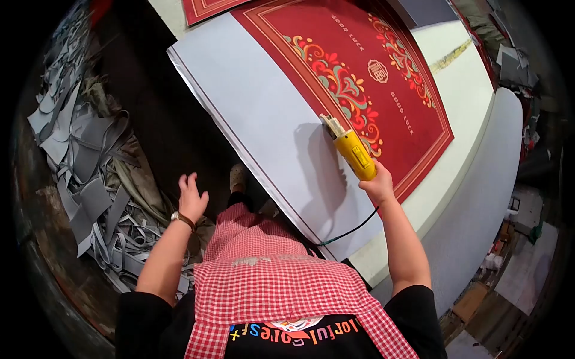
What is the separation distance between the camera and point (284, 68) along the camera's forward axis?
449mm

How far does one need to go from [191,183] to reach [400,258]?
0.510 metres

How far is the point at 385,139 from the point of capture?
21.35 inches

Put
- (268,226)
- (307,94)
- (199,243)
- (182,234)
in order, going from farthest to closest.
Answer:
(199,243) > (268,226) > (307,94) > (182,234)

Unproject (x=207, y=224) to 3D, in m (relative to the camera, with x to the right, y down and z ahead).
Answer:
(-0.568, 0.285, 1.106)

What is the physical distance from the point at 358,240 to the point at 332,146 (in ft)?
1.125

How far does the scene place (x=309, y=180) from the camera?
510 millimetres

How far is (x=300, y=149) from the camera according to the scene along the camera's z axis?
497 millimetres

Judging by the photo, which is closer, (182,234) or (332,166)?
(182,234)

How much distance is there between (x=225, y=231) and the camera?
0.583 meters

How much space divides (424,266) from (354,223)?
0.302 m

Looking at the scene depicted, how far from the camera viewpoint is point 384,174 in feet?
1.313

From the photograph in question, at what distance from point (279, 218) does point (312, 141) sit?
445 mm

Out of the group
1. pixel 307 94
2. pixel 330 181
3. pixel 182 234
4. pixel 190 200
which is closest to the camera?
pixel 182 234

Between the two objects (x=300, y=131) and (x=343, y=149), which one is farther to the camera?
(x=300, y=131)

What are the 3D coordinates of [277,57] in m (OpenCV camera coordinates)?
(-0.046, -0.352, 0.439)

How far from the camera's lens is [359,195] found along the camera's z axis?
54.6cm

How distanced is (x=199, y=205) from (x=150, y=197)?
90.0 cm

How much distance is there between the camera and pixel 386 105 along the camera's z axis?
52.1cm

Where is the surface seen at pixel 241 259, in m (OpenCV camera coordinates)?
(-0.076, 0.116, 0.248)

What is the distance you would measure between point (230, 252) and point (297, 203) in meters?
0.229

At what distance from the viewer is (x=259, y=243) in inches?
18.07

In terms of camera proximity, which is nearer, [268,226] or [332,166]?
[332,166]
